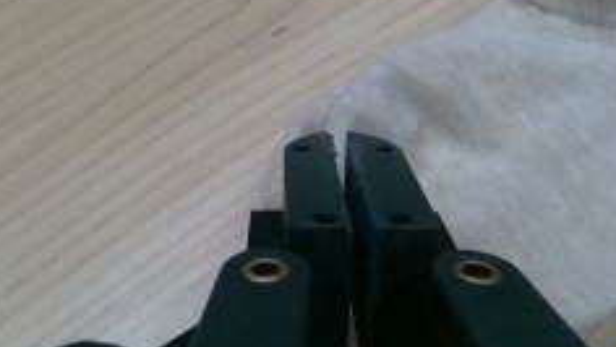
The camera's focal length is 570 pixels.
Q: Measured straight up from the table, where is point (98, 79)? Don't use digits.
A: zero millimetres
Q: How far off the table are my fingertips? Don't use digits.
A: thirty-five millimetres
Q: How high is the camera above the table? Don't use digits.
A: one hundred thirty-one millimetres
